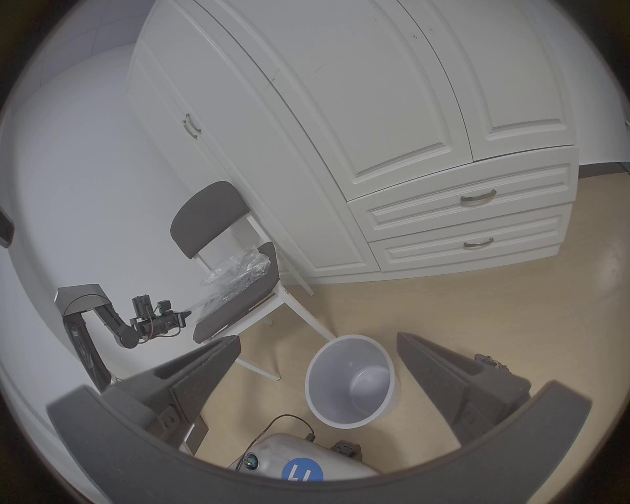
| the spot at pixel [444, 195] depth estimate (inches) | 15.7 |
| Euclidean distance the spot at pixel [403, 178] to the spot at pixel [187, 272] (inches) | 48.7 |
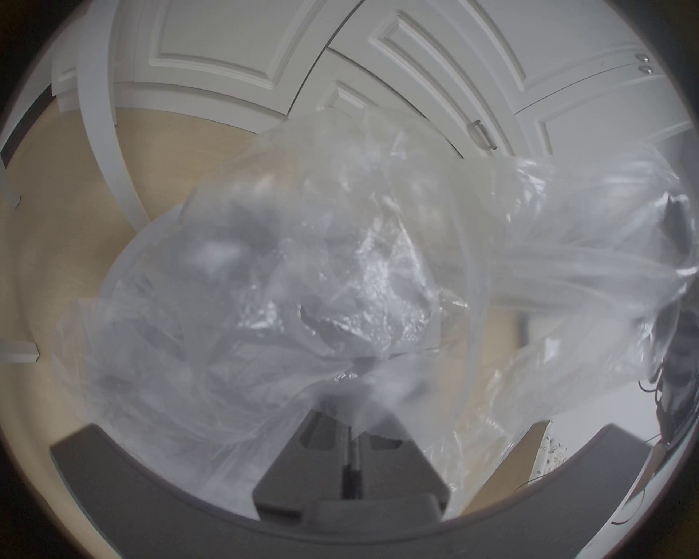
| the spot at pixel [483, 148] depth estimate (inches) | 14.5 |
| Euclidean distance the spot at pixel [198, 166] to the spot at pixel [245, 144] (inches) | 5.2 |
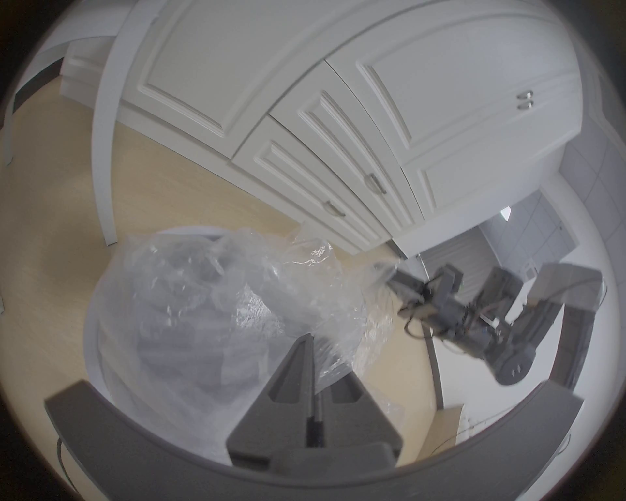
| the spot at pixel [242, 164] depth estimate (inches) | 17.9 |
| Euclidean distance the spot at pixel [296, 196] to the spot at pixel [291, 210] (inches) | 2.9 |
